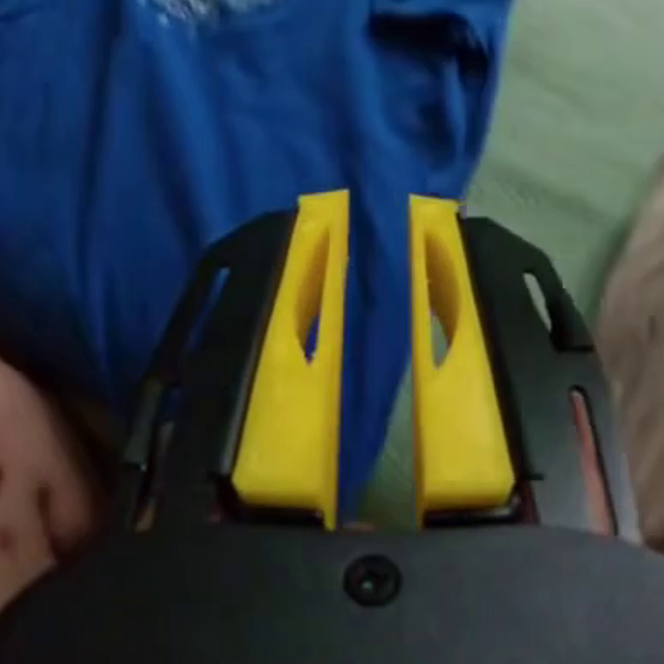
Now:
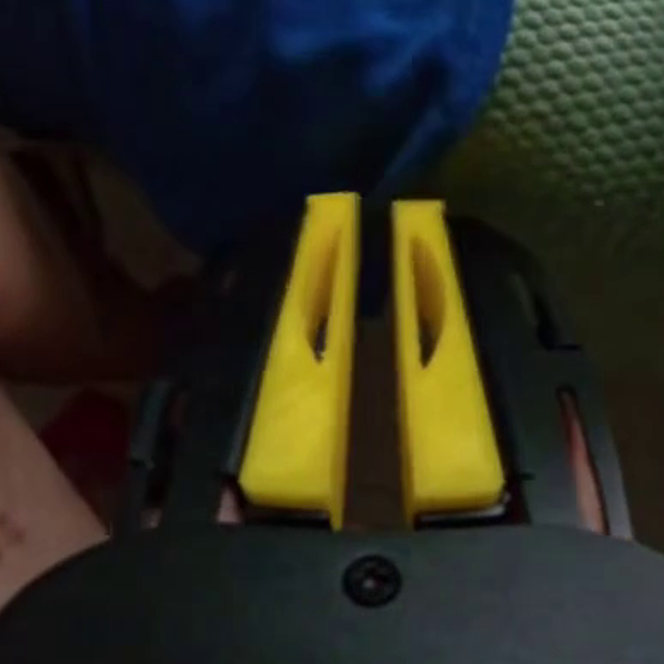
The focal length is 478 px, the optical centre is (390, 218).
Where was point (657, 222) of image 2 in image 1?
hidden
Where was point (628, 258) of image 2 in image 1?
hidden
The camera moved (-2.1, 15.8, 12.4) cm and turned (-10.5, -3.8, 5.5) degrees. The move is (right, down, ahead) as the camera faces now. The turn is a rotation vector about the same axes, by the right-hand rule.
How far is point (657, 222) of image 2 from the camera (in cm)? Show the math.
Same point in image 1: hidden, so can't triangulate
Estimated depth ≈ 18.0 cm
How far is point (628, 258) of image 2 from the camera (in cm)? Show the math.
Same point in image 1: hidden, so can't triangulate
Estimated depth ≈ 19.0 cm
